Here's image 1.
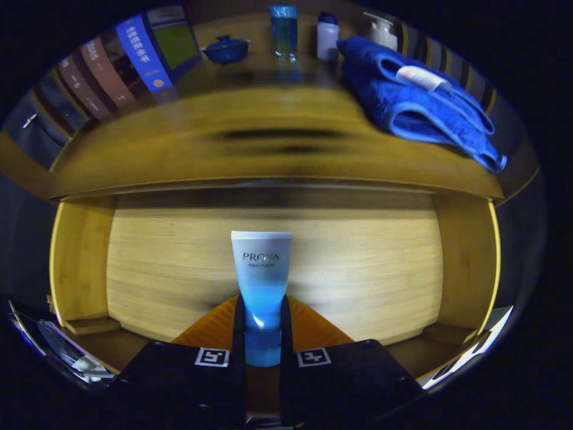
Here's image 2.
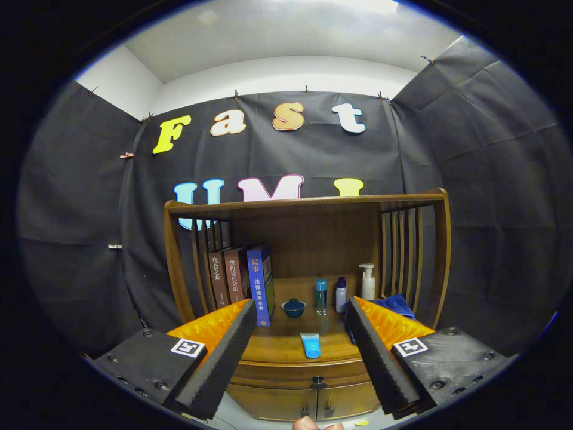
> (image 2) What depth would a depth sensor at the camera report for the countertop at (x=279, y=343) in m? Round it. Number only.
0.37
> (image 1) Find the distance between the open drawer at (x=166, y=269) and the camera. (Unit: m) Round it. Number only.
0.19
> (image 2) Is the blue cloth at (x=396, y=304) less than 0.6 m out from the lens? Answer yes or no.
Yes.
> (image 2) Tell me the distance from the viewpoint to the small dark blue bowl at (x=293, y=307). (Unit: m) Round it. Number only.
0.51
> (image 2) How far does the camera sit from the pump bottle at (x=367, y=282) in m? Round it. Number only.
0.52
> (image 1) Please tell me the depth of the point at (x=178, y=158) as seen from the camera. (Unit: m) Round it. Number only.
0.11
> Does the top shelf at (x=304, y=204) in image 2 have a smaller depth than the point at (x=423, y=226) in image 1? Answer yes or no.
No.
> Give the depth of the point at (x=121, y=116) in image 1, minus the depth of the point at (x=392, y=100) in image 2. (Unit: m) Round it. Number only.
-0.90
